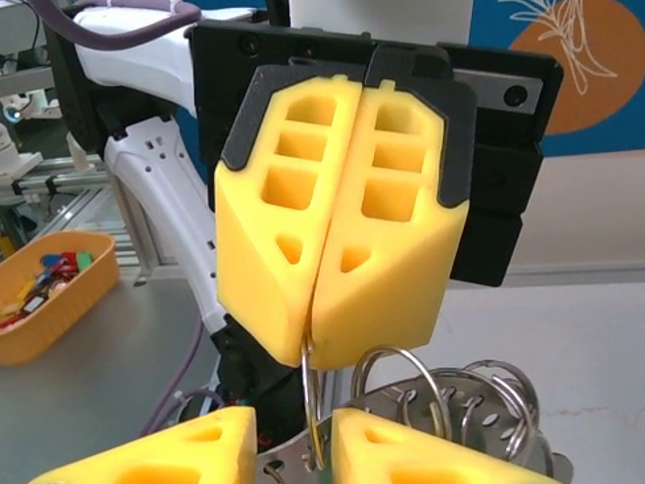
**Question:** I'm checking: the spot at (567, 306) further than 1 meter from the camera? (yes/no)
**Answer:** No.

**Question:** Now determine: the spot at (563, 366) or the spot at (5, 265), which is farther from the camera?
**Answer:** The spot at (5, 265).

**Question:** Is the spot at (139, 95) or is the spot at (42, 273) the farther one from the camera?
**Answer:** The spot at (42, 273).

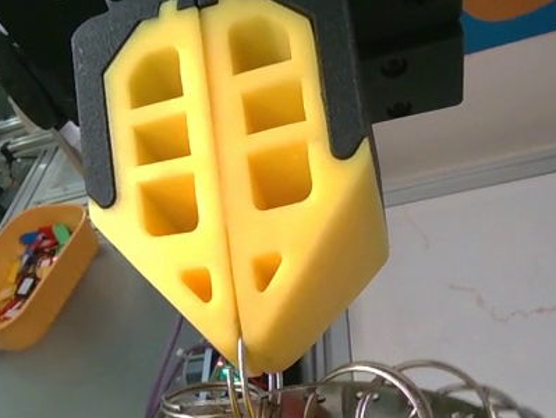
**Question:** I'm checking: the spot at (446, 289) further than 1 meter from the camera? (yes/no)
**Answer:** No.

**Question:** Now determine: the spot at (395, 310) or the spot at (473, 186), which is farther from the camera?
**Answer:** The spot at (473, 186).

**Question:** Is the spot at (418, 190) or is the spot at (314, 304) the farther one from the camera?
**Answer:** The spot at (418, 190).

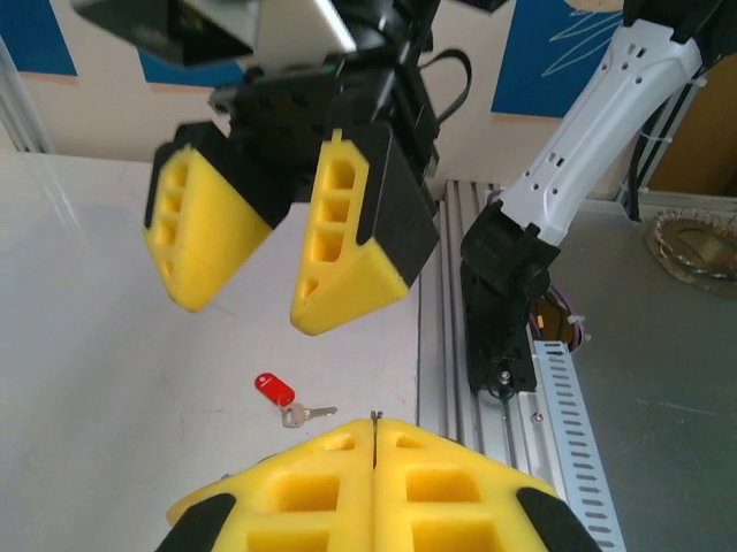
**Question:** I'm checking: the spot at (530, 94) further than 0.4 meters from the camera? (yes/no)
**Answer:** Yes.

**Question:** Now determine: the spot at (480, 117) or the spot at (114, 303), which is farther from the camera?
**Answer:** The spot at (480, 117).

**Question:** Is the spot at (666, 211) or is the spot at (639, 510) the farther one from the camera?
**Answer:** The spot at (666, 211).

